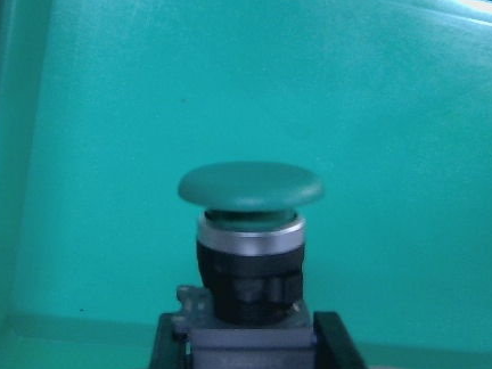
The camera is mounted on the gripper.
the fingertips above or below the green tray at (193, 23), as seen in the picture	below
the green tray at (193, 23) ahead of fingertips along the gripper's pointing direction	12 centimeters
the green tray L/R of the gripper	left
